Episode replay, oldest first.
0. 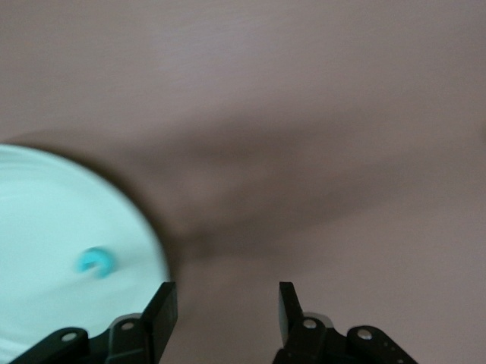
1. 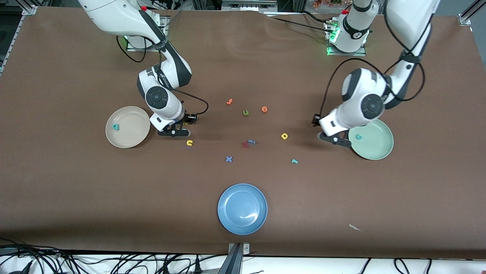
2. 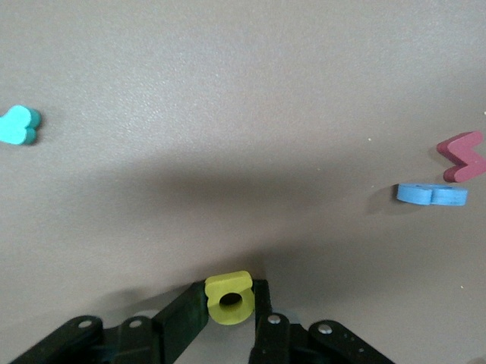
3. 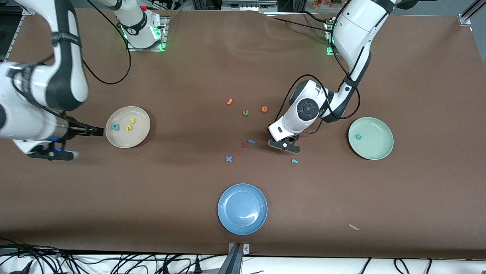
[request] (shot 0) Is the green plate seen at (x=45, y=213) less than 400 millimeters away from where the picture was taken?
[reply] Yes
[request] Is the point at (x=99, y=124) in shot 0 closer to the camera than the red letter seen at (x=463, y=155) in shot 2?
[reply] No
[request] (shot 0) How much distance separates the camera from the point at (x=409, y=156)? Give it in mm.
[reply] Approx. 225 millimeters
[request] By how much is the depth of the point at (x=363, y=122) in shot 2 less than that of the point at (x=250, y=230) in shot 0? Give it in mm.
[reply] 78 millimeters
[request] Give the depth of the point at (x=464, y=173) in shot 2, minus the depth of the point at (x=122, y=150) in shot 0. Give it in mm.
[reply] -45 millimeters
